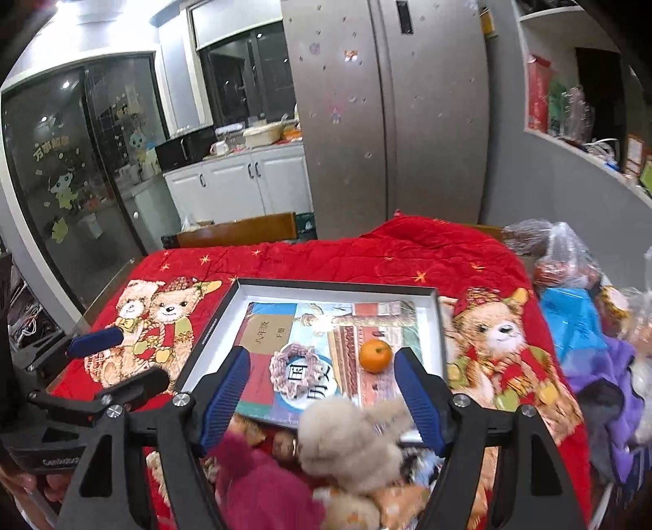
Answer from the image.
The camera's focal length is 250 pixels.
| estimated depth of the point at (413, 304) | 0.338 m |
| z offset the point at (113, 207) from the point at (328, 347) | 1.031 m |
| depth separation the point at (488, 321) to the point at (410, 277) | 0.114 m |
